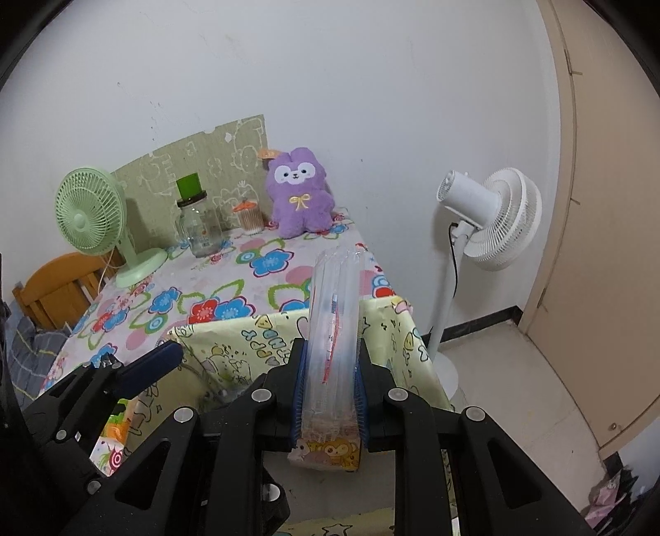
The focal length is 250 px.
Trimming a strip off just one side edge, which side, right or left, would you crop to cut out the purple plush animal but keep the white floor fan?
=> Left.
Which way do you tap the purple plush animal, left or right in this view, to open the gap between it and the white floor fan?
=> Left.
